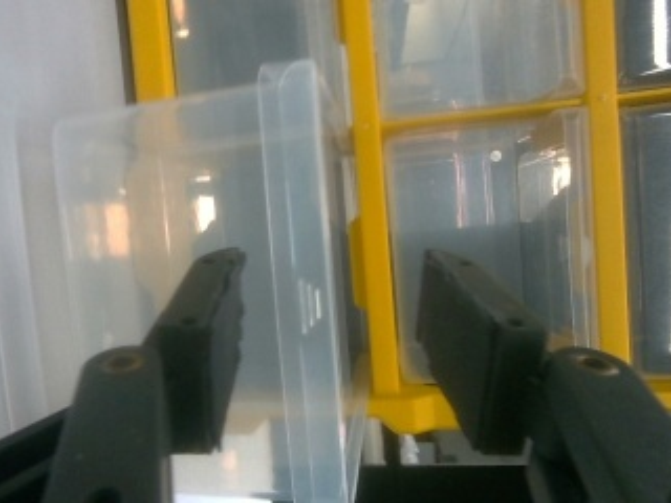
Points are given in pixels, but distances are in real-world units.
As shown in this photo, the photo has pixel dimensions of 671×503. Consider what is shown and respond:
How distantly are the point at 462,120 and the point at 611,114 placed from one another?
59mm

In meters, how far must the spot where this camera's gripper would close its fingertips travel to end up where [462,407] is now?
0.042

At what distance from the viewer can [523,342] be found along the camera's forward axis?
7.5 centimetres

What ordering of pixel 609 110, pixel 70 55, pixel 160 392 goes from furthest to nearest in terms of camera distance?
1. pixel 609 110
2. pixel 70 55
3. pixel 160 392

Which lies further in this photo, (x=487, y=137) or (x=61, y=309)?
(x=487, y=137)

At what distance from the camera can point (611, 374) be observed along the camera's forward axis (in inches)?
2.73

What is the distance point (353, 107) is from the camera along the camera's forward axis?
20.1 centimetres

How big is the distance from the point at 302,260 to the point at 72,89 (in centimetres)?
13.2

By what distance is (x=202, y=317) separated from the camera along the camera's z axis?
0.246ft

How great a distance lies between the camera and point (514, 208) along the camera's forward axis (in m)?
0.205

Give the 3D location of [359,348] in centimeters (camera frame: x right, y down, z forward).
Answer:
(1.0, 4.4, 20.9)

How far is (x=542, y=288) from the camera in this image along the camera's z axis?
8.03 inches

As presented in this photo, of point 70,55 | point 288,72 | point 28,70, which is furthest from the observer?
point 70,55

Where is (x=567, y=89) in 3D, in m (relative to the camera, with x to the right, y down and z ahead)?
(0.096, -0.068, 0.200)

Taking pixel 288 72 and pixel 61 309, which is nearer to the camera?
pixel 288 72

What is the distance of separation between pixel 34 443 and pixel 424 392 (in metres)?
0.170

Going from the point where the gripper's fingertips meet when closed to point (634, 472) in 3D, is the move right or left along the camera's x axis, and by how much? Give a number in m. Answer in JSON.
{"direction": "right", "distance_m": 0.034}

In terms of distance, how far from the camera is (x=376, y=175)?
0.202 meters

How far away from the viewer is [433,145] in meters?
0.207

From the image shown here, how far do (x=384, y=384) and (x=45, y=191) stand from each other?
15.8 centimetres

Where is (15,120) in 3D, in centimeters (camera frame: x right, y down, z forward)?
(-10.6, -4.3, 14.0)

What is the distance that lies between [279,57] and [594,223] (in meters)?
0.154

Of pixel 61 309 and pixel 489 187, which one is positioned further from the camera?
pixel 489 187

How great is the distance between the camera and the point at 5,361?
0.130 m

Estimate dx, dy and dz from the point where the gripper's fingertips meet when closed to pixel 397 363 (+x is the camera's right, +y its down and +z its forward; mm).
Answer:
(29, 41, 93)

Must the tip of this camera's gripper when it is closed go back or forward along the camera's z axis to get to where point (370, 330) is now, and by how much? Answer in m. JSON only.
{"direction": "forward", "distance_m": 0.093}
